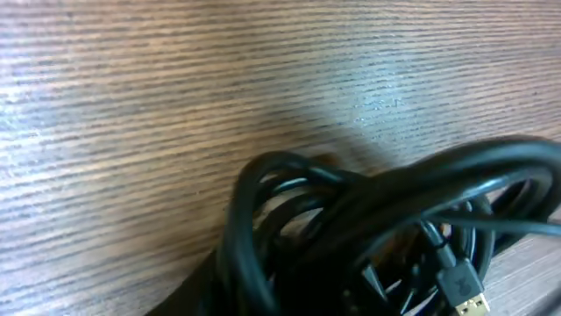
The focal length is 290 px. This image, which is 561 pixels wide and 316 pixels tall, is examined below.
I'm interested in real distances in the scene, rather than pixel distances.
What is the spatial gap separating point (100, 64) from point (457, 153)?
3.93 inches

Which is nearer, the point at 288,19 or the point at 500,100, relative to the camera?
the point at 288,19

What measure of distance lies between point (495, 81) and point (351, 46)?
8.9 cm

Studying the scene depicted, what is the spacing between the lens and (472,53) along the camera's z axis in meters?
0.131

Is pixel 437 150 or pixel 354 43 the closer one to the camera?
pixel 354 43

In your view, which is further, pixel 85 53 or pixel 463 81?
pixel 463 81

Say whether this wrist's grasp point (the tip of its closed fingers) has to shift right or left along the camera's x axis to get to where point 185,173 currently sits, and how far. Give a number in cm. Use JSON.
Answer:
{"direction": "left", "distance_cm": 3.0}

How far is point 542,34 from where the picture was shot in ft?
0.488

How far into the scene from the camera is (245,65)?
9.2 cm

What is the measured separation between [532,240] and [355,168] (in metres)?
0.161

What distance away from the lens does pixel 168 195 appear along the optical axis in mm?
91

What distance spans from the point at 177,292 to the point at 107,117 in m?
0.052

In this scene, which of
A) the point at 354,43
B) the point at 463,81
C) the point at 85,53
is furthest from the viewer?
the point at 463,81

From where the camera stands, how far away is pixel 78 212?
3.22 inches

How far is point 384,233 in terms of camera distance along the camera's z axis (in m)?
0.078

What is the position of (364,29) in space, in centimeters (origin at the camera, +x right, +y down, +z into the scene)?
(3.1, -4.9, 10.7)

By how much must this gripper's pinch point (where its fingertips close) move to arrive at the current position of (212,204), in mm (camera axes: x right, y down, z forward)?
(-22, -18, 2)

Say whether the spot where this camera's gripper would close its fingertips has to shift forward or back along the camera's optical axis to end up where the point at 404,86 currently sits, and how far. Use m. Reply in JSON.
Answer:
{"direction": "forward", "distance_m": 0.024}

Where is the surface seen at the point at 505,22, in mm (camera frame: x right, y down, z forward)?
(109, -66, 136)

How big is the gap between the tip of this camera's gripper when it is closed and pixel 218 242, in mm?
21

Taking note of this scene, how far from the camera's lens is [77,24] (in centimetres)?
7.4

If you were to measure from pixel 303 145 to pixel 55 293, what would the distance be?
9.1 centimetres

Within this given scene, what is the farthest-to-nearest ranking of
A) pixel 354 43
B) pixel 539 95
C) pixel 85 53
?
pixel 539 95
pixel 354 43
pixel 85 53

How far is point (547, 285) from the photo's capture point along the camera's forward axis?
0.207 m

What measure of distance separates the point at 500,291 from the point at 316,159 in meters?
0.173

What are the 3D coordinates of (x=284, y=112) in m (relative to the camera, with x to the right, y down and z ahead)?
(0.001, -0.016, 0.101)

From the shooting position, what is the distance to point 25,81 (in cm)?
7.2
